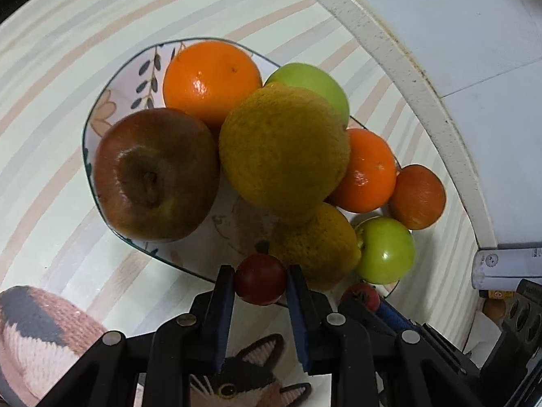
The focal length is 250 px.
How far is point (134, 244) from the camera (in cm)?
12.2
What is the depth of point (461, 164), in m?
0.280
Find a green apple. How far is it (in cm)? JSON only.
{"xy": [386, 245], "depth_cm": 15.9}
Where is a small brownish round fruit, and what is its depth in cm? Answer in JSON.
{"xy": [418, 200], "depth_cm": 16.1}
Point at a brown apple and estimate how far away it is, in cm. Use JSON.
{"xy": [155, 166], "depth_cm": 9.3}
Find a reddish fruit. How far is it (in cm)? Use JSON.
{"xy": [260, 278], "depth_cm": 10.9}
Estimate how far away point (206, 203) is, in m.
0.110
